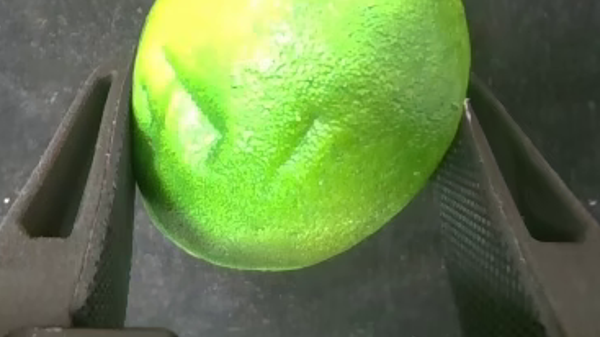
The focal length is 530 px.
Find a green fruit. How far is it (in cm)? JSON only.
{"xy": [300, 84], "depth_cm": 8.6}
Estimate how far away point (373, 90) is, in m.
0.089
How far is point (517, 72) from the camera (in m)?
0.134
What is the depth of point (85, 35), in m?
0.138
